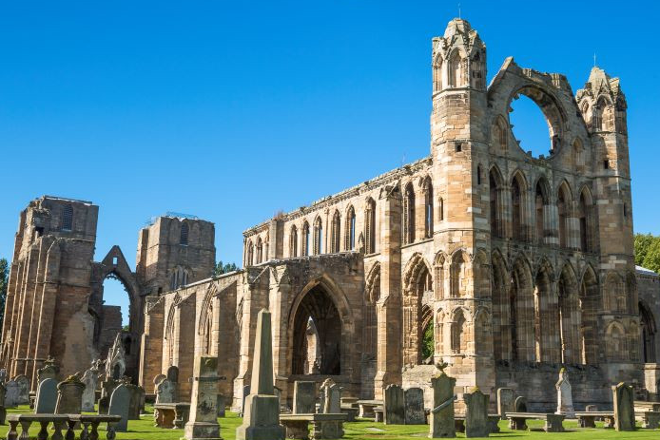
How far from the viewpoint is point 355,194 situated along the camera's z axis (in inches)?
1662

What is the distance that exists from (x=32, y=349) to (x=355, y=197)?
25.1m

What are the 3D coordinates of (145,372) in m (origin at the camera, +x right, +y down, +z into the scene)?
(-10.52, 8.72, 45.16)

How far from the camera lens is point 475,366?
96.9ft

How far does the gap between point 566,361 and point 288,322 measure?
1262cm

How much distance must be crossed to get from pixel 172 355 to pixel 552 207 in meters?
21.2

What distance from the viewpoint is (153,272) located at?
64655 mm

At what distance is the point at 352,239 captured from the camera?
43.2m

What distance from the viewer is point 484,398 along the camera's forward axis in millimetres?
18833

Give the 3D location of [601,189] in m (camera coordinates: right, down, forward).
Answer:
(12.93, -1.45, 36.48)

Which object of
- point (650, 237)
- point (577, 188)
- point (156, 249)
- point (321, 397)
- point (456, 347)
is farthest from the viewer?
point (156, 249)

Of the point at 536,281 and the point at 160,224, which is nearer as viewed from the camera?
the point at 536,281

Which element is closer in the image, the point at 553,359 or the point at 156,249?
the point at 553,359

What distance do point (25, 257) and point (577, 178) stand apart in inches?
1590

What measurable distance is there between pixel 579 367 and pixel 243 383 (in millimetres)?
14706

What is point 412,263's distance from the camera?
3526 centimetres

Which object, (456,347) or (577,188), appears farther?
(577,188)

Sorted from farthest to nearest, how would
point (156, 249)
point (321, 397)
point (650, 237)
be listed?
point (156, 249) > point (650, 237) > point (321, 397)

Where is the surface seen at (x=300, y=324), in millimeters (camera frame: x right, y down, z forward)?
(-1600, 5827, 43485)

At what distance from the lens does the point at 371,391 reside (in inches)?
1399

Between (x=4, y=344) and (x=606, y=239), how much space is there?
1680 inches

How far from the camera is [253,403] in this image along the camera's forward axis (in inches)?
642

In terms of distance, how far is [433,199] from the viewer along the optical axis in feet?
113
